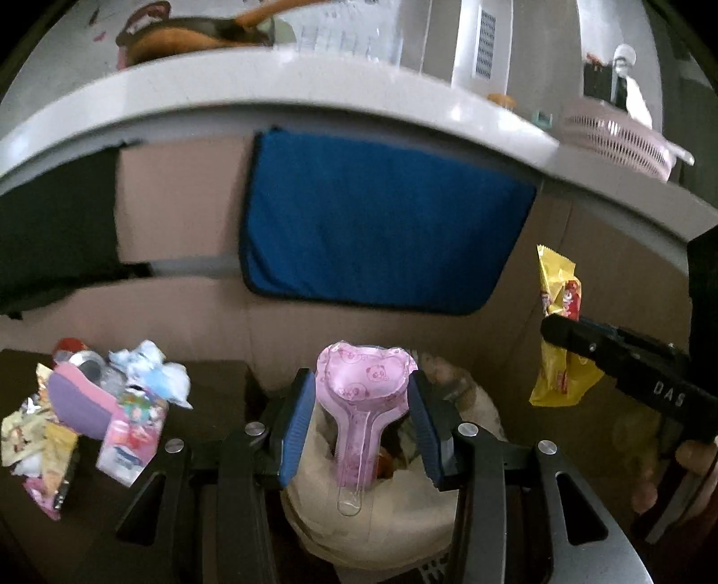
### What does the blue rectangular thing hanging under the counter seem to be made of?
Fabric, with a dark edging

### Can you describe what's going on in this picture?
Black gripper jaws with blue inner pads are positioned around a pink, clear-edged item above a pale bag-lined container. Crumpled wrappers and other odds and ends are piled on a dark surface to the left, while a second black gripper on the right holds a yellow packet near a person's hand. Behind them, dark and blue cloths hang below a pale counter edge.

### The point @ [382, 224] is it farther from camera than the white ledge @ [313, 90]? Answer yes or no.
yes

### Now find how far the point @ [382, 224] is from the white ledge @ [313, 90]. Use metres.
approximately 0.157 m

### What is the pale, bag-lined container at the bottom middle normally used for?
It looks like a bin, which is normally used for collecting rubbish.

